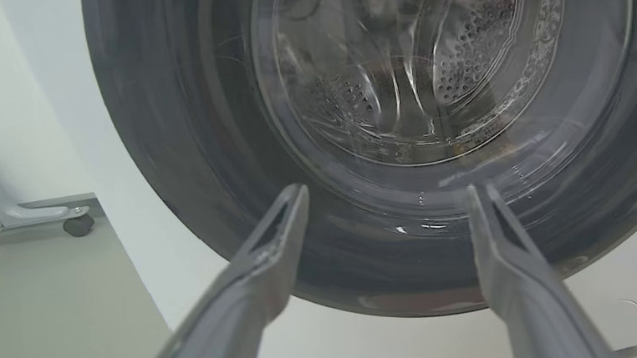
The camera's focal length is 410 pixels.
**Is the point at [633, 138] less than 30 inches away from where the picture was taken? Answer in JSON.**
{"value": true}

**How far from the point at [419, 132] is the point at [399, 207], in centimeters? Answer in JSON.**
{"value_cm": 7.8}

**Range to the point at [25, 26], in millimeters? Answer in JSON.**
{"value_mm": 309}

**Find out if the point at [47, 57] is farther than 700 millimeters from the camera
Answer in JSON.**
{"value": false}

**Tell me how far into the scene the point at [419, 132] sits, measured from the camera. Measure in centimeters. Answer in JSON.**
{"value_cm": 39.7}

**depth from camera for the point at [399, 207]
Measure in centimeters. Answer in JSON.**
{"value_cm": 39.2}

